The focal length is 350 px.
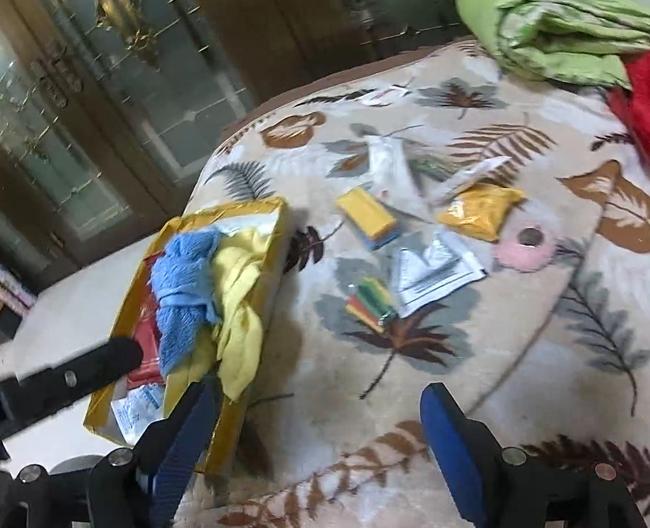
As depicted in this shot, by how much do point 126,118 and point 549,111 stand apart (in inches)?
54.68

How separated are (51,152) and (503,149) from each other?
5.745 feet

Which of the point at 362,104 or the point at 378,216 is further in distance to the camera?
the point at 362,104

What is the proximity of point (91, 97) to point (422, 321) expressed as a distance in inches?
57.49

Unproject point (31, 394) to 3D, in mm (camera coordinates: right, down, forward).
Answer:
(-105, 44, 83)

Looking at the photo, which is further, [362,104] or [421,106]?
[362,104]

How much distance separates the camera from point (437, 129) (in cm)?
44.2

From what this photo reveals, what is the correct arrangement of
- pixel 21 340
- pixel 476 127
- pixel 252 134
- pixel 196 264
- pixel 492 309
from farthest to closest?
pixel 21 340, pixel 252 134, pixel 476 127, pixel 196 264, pixel 492 309

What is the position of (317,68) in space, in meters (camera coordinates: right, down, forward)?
(-0.022, -0.663, 1.035)

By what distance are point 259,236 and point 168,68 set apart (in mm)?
1056

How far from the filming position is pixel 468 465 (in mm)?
71

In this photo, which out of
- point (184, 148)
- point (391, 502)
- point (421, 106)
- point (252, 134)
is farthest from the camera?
point (184, 148)

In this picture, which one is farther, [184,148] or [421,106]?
[184,148]

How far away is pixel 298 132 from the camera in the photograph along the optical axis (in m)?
0.55

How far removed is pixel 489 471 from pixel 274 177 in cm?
47.2

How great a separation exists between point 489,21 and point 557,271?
1.320 ft

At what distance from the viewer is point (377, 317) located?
0.28m

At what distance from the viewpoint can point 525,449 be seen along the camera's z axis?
0.18 metres

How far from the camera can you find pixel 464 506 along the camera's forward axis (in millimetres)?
65

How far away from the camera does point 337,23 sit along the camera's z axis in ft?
3.02

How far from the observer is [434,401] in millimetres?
101

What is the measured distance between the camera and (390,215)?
332 millimetres

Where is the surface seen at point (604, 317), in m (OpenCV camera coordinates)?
(0.225, 0.036, 0.208)
